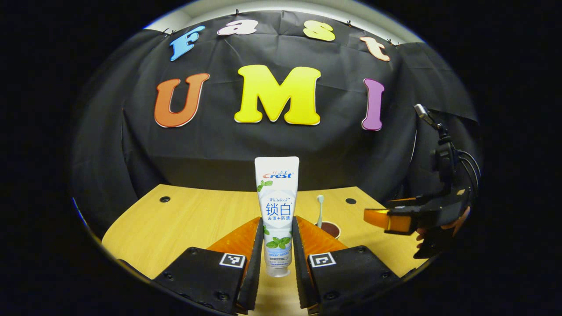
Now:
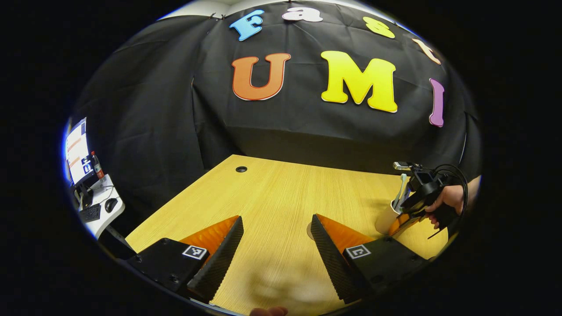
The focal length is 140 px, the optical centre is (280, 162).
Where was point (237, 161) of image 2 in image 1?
[162, 191]
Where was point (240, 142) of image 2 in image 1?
[164, 172]
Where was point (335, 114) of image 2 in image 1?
[249, 136]
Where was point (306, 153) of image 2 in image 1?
[224, 179]
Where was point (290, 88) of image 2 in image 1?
[205, 112]
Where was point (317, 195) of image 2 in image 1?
[234, 225]
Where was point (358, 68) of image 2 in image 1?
[275, 81]
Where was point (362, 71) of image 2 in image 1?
[279, 83]
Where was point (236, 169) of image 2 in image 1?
[160, 199]
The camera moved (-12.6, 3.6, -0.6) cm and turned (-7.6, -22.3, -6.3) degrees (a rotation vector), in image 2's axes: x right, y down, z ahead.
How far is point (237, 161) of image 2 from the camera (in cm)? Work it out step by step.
Same point in image 1: (162, 191)
Lens distortion: too large to triangulate
Depth by eye ≈ 66.1 cm
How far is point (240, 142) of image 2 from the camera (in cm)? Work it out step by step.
Same point in image 1: (164, 172)
Lens distortion: too large to triangulate
Depth by eye ≈ 68.9 cm
